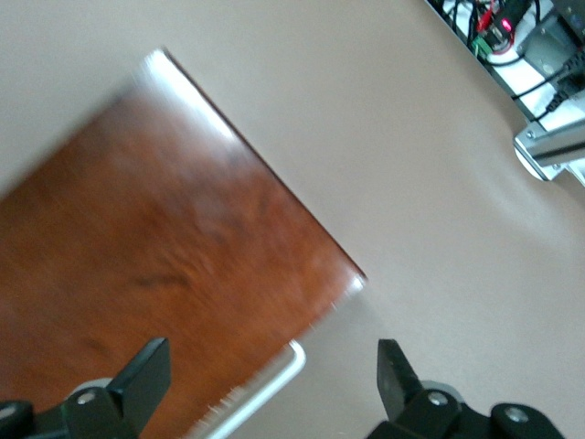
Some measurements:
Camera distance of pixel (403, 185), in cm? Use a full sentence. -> In this image, the depth of pixel (403, 185) is roughly 50.9 centimeters.
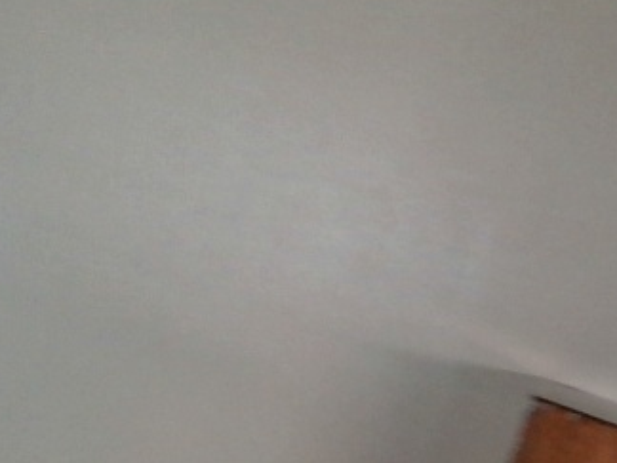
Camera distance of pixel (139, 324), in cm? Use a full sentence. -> In this image, the depth of pixel (139, 324) is roughly 71.9 centimeters.
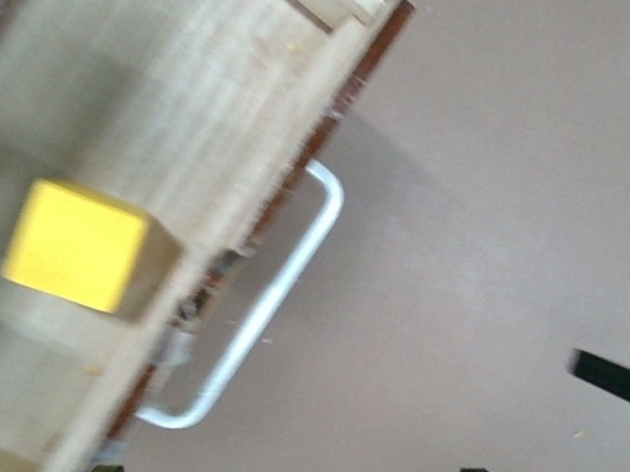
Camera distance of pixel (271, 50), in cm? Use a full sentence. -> In this image, the depth of pixel (271, 50) is roughly 32.3 centimeters.
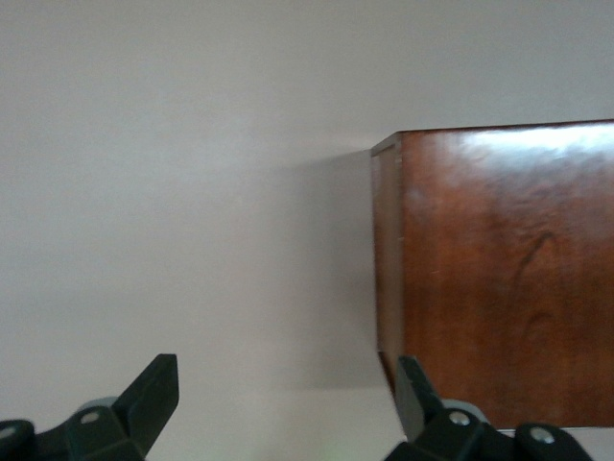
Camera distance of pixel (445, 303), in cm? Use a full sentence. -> In this image, the depth of pixel (445, 303) is roughly 40.7 centimeters.
